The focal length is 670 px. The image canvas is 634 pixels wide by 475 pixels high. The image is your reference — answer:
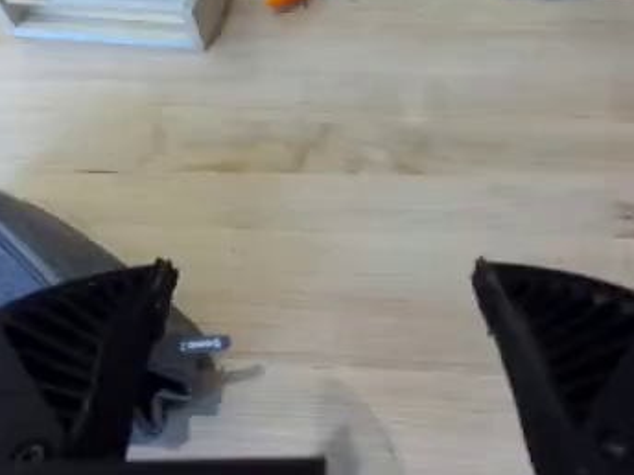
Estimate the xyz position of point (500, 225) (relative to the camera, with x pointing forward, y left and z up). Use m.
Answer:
(0.436, -0.118, 0.008)

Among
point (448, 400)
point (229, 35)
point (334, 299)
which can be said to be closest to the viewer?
point (448, 400)

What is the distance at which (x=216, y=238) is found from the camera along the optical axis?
458 millimetres

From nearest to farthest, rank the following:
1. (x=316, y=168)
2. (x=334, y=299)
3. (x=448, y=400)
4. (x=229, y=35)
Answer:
(x=448, y=400)
(x=334, y=299)
(x=316, y=168)
(x=229, y=35)

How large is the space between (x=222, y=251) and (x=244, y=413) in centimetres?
11.0

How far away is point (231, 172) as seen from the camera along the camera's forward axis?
48.4cm

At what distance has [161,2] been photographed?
534mm

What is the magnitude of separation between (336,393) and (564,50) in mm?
309

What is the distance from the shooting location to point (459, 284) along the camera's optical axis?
419 mm

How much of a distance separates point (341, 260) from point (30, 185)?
244 millimetres

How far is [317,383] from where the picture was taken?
1.313 feet

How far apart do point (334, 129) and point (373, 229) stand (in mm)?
90

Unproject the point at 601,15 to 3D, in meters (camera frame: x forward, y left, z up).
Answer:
(0.516, -0.221, 0.173)

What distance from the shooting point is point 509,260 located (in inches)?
16.59

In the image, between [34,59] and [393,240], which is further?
[34,59]

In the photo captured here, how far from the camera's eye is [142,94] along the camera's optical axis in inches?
20.97

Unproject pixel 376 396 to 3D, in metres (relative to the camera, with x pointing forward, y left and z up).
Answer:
(0.392, -0.034, -0.092)

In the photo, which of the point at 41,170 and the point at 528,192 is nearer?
the point at 528,192

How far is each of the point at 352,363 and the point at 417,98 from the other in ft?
0.684

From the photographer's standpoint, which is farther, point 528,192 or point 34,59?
point 34,59

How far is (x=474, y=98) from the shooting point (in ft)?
1.609

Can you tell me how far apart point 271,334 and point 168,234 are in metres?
0.107

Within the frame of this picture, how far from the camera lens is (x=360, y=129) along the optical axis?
0.489 metres
